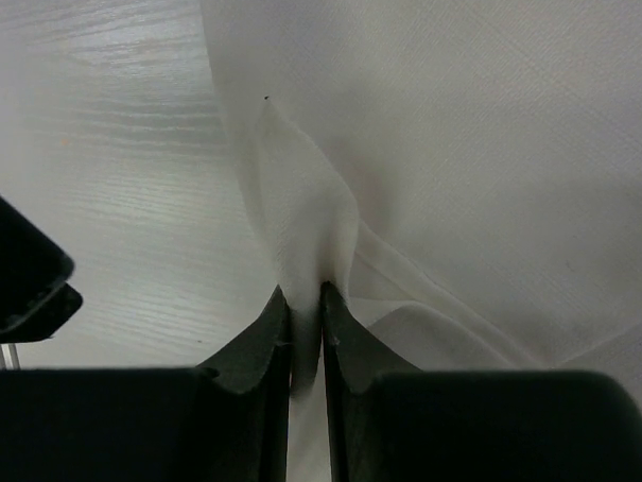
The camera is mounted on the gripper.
Query: Which of the two, the surface at x=307, y=268 or the surface at x=509, y=194, is further from the camera?
Result: the surface at x=307, y=268
Query: i need the depth for the surface at x=593, y=45
In inches, please.
Result: 4.0 inches
Query: camera to the surface at x=277, y=471 distance pls
In inches, please.
Result: 3.4 inches
Query: I'd like the distance from the camera to the surface at x=101, y=280. In inches, please.
Result: 8.2 inches
Query: Depth to the surface at x=493, y=46, please. In inches, please.
Result: 4.3 inches
Query: need distance the surface at x=277, y=471 to the surface at x=493, y=46
In inches, please.
Result: 4.6 inches
Query: Determine the distance from the surface at x=509, y=194 to the surface at x=313, y=338. In inches, please.
Result: 3.0 inches
